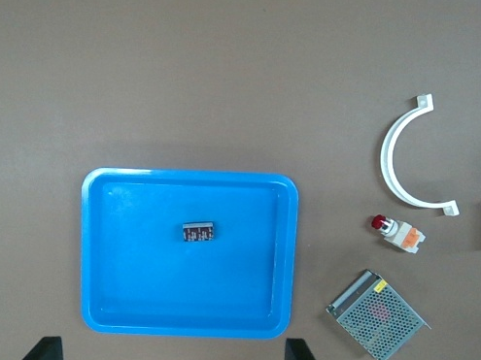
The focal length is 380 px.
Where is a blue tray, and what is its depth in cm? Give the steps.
Pixel: (152, 281)
Endpoints: (82, 249), (293, 256)
Size in pixels = √((293 - 82)² + (256 - 249)²) = 211 px
Real size ≈ 33.5 cm
Distance = focal length · real size / size in pixels = 380 · 33.5 / 211 = 60.3 cm
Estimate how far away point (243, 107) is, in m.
0.593
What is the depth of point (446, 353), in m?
0.643
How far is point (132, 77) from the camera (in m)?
0.586
